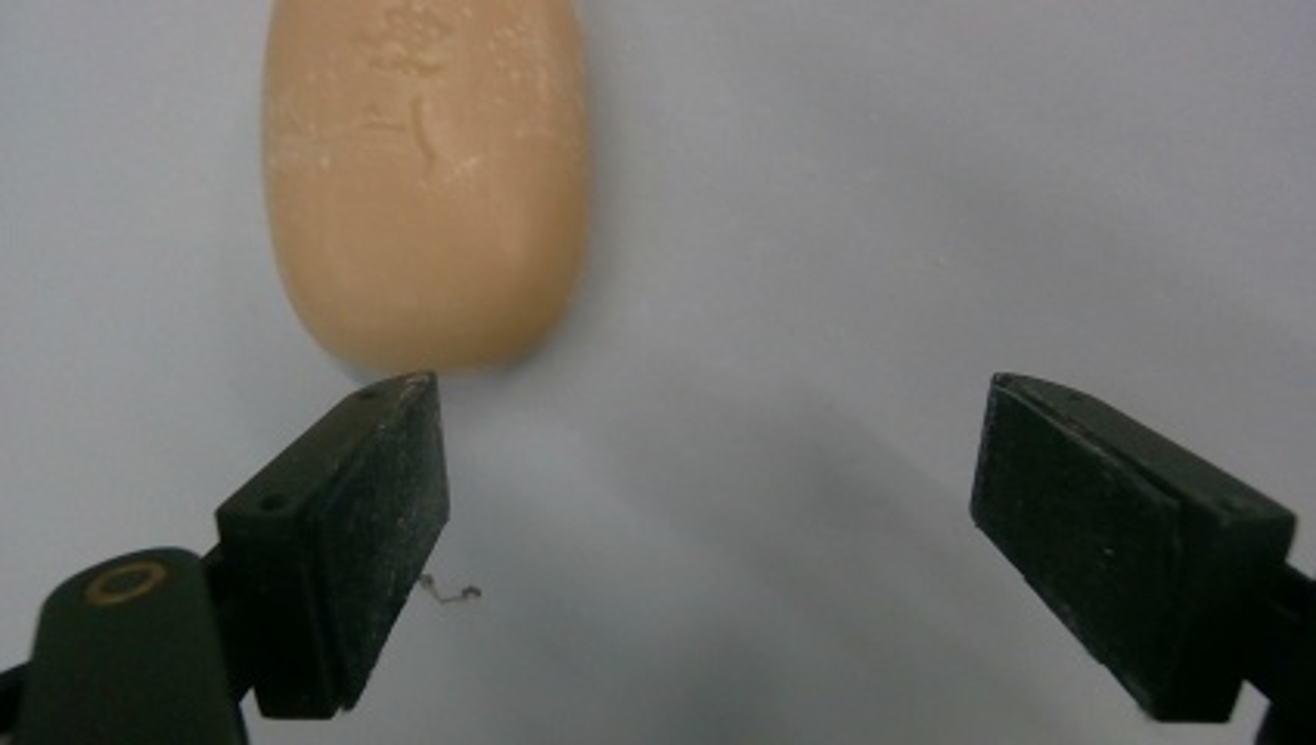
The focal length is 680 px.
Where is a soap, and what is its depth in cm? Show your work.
Position in the image: (426, 131)
Endpoints: (265, 186), (588, 186)
Size in pixels = 588 - 265 = 323 px
True size ≈ 5.5 cm
Distance = focal length · true size / size in pixels = 680 · 5.5 / 323 = 11.6 cm
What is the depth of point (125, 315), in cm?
13.5
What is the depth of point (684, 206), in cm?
13.4
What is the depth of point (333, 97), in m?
0.111
